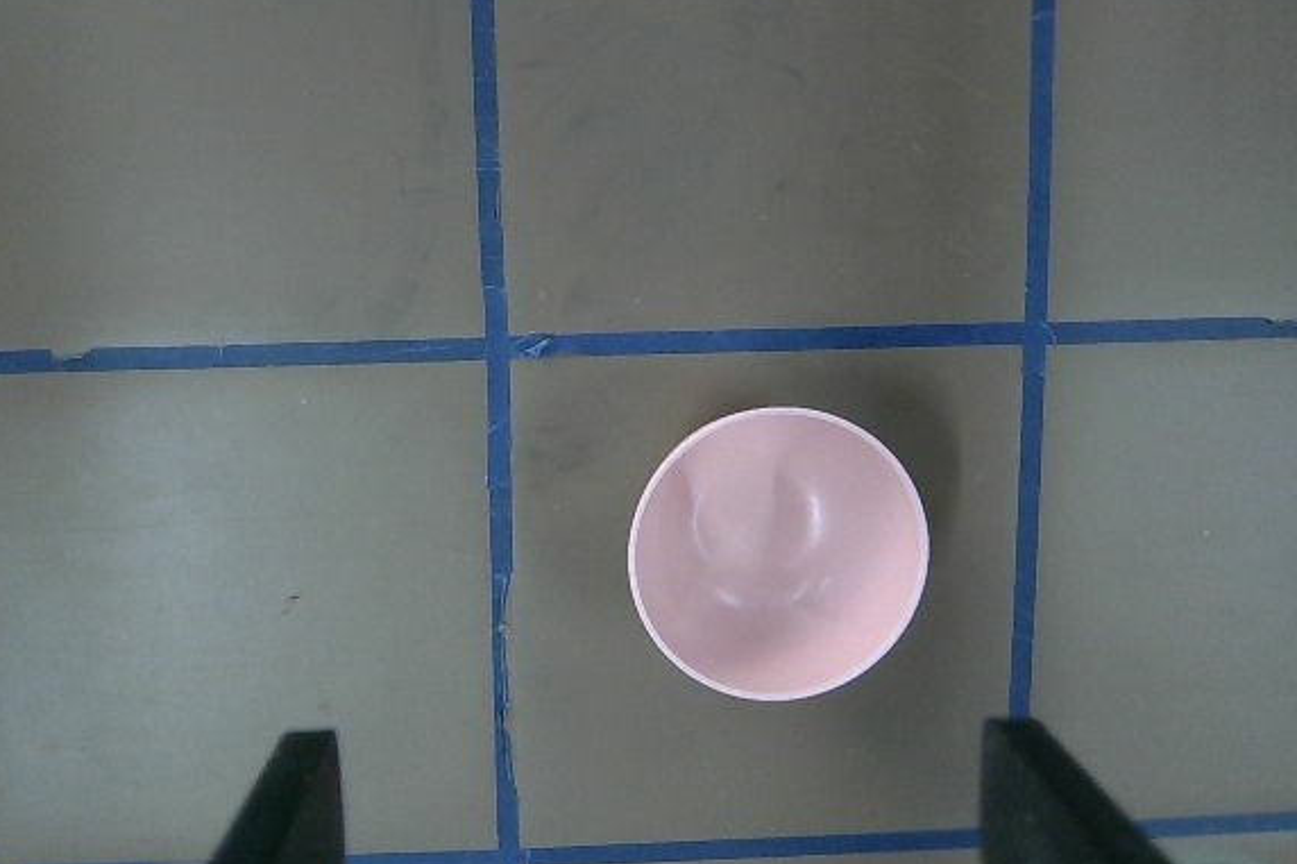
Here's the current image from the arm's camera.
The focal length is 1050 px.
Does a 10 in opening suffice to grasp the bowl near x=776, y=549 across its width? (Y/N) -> Y.
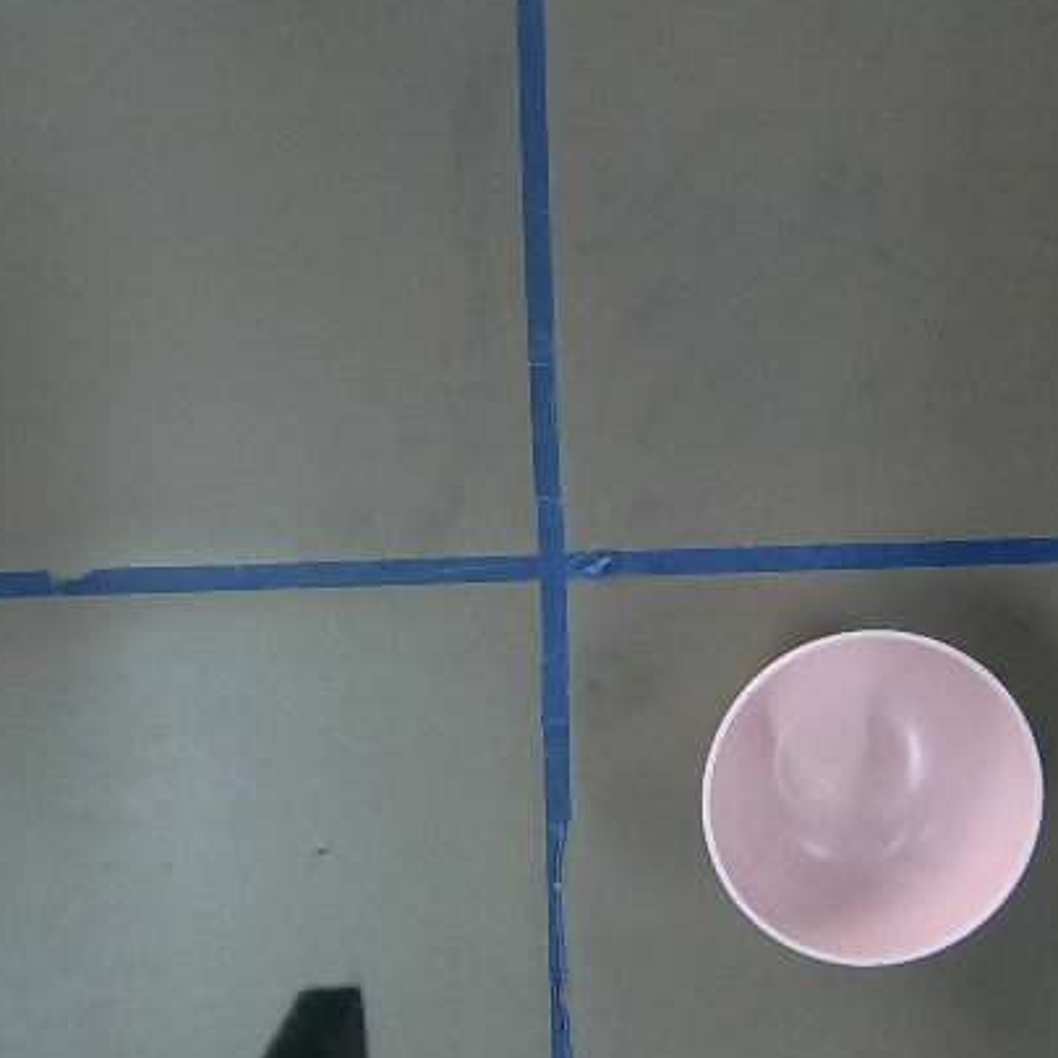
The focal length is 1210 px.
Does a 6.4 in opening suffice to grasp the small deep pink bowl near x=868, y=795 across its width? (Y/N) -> Y.
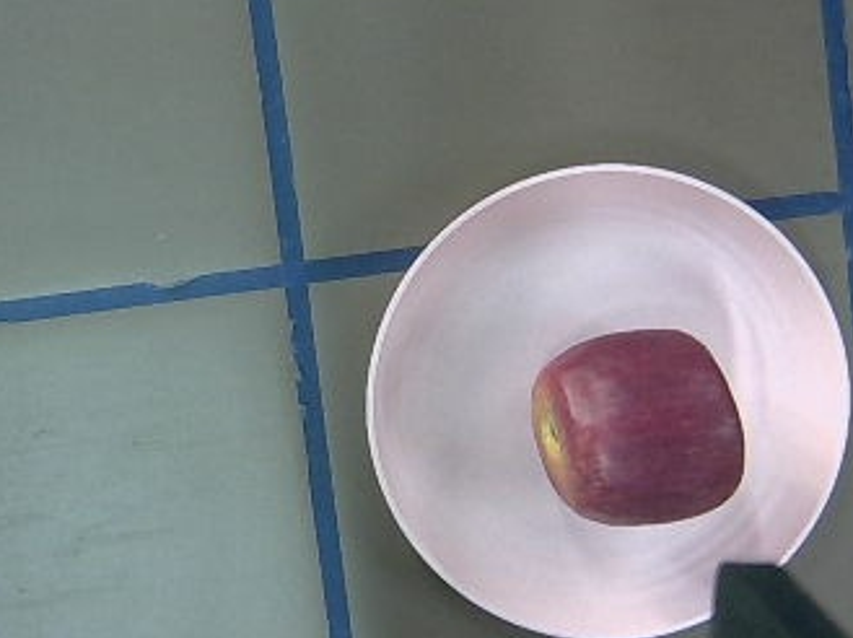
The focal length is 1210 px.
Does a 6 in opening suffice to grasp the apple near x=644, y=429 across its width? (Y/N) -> Y.
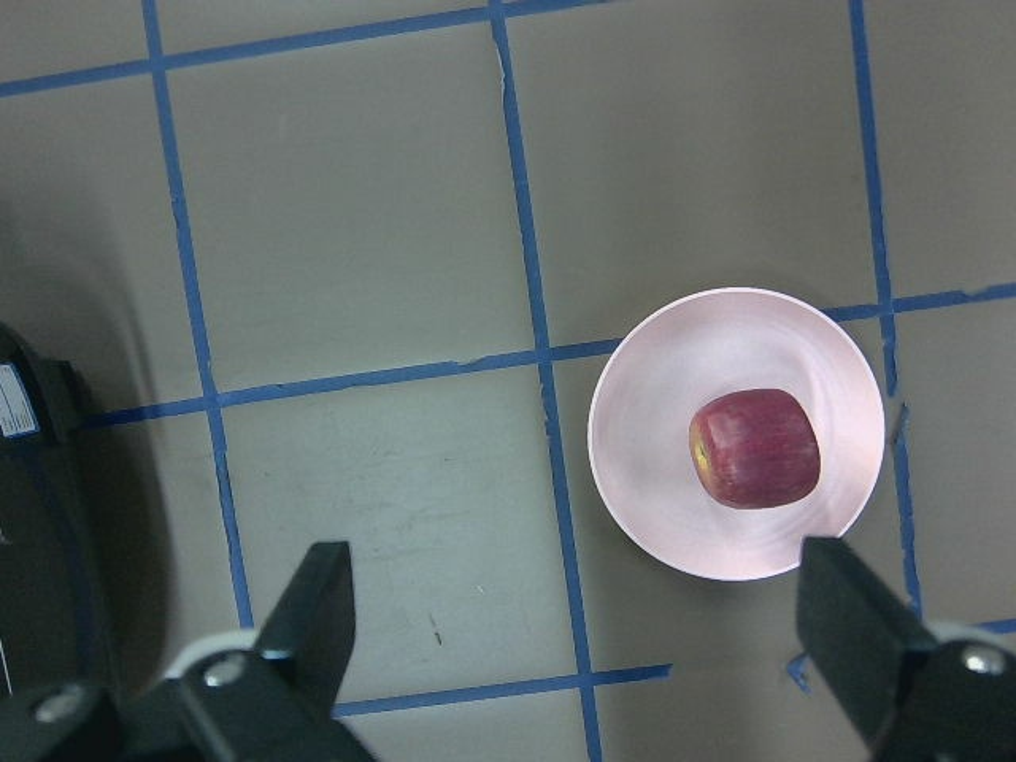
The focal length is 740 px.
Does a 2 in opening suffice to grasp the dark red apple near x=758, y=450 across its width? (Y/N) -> N.
